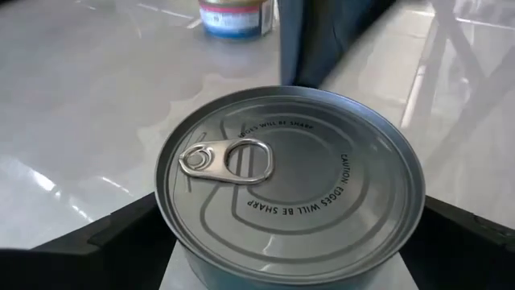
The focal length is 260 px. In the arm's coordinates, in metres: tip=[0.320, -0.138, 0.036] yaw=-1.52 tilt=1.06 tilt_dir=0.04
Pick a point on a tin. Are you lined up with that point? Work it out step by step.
Tin: at (290, 196)
Going straight down, the gripper lands at: (283, 193)
Gap right in the image ≈ -0.002 m
Gap up in the image ≈ -0.015 m
Image right, in the arm's axes = (cos(yaw), sin(yaw)) = (cos(-1.52), sin(-1.52)) = (0.051, -0.999)
Image up, in the arm's axes = (-sin(yaw), cos(yaw)) = (0.999, 0.051)
Move = gap right · image right + gap up · image up = -0.002 · (0.051, -0.999) + (-0.015) · (0.999, 0.051) = (-0.015, 0.001) m
New position = tip + move = (0.320, -0.138) + (-0.015, 0.001) = (0.305, -0.137) m
Distance to move = √((-0.015)² + 0.001²) = 0.015 m
Lined up (within 0.02 m)? 0.015 < 0.02, so yes
